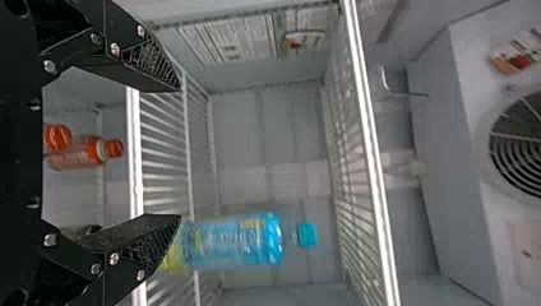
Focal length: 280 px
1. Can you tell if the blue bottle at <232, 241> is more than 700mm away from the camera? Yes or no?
no
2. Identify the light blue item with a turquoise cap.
A plastic drink bottle
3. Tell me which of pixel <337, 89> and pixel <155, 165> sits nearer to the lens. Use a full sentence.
Comparing pixel <337, 89> with pixel <155, 165>, the nearer to the camera is pixel <155, 165>.
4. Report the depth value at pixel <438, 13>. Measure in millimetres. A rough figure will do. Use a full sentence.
From where the picture was taken, pixel <438, 13> is about 430mm away.
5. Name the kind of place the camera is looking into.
A chest freezer or cooler with wire dividers
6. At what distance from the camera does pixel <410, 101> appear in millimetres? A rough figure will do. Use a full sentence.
As far as I can tell, pixel <410, 101> is 372mm from the camera.
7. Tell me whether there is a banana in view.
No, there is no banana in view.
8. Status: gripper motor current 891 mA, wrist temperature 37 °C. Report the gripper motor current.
The gripper motor current is 891 mA.
